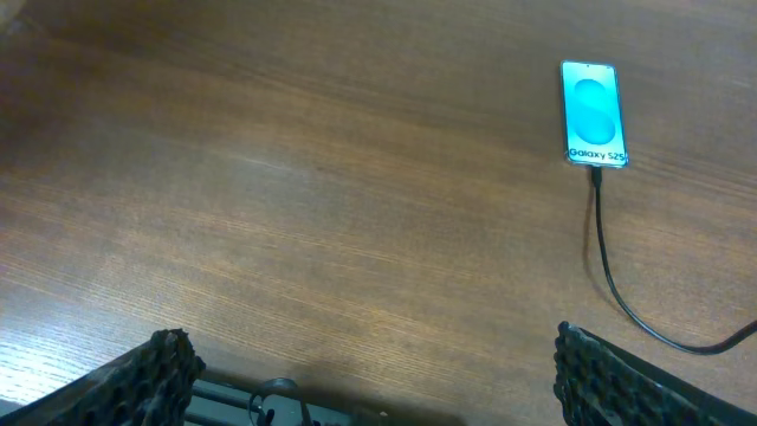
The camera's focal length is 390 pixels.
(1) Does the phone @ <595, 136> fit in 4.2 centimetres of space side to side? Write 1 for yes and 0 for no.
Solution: 0
